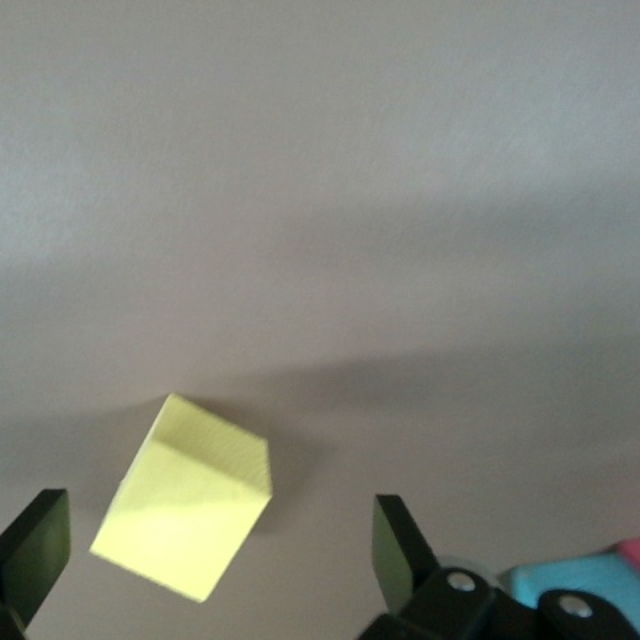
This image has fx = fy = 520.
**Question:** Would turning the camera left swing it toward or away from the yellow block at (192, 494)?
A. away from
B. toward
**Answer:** B.

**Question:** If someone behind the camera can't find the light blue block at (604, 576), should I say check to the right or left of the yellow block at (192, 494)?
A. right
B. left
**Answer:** A.

